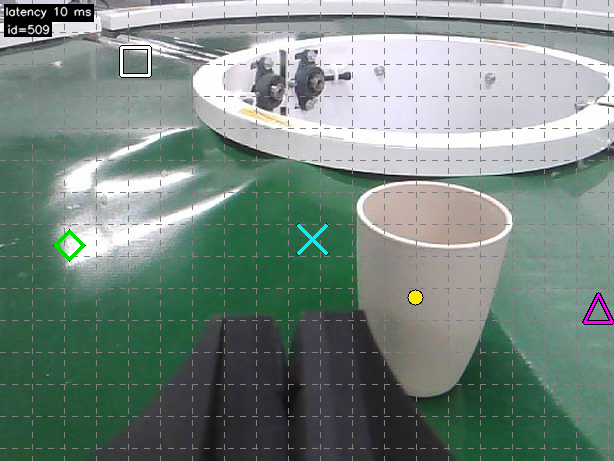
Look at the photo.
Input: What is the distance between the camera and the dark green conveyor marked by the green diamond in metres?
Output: 0.469
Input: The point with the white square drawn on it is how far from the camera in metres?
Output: 1.060
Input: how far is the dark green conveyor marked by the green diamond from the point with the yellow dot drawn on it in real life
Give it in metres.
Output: 0.296
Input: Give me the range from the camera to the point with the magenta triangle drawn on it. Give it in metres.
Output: 0.412
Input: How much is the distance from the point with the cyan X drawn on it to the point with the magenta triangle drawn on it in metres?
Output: 0.209
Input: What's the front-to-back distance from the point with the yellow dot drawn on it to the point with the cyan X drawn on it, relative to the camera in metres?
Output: 0.193
